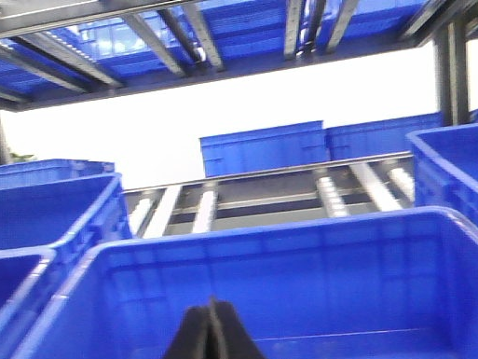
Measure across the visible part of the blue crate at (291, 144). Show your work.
Physical size ≈ 39.6 cm
Opposite edges: (203, 158), (324, 140)
Size in the image = √((324 - 203)² + (158 - 140)²) = 122 px
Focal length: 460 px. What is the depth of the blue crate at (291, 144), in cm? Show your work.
Depth = focal length · physical size / size in the image = 460 · 39.6 / 122 = 149.3 cm
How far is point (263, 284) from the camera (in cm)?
56.0
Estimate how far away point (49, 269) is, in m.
0.55
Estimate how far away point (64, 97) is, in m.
2.17
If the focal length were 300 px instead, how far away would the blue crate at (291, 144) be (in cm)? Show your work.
Depth = focal length · physical size / size in the image = 300 · 39.6 / 122 = 97.4 cm
